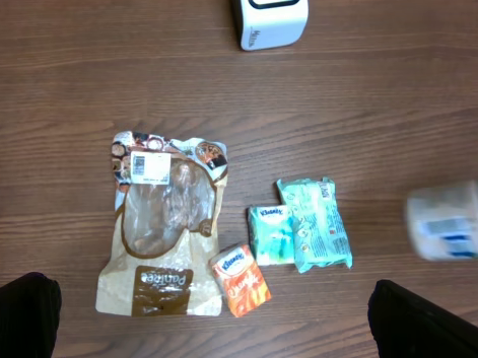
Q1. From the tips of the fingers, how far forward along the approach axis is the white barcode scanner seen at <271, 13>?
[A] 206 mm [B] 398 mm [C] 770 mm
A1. B

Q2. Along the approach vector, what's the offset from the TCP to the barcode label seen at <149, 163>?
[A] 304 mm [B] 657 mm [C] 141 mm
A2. A

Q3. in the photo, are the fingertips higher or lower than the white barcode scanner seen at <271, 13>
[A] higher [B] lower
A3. B

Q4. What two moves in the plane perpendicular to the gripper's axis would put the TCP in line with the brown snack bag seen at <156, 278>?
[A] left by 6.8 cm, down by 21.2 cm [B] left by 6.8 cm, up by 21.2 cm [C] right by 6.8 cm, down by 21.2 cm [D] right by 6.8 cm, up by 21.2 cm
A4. A

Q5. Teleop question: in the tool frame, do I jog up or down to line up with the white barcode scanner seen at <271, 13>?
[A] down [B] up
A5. B

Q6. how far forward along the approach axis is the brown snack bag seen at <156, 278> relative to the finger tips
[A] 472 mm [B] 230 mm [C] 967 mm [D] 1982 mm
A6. B

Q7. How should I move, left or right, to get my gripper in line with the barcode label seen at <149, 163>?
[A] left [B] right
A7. A

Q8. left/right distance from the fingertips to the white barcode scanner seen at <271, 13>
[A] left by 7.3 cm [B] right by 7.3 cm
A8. B

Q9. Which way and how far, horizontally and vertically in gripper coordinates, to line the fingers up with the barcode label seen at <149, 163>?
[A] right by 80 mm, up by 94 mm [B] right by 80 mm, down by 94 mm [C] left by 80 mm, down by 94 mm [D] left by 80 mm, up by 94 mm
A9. C

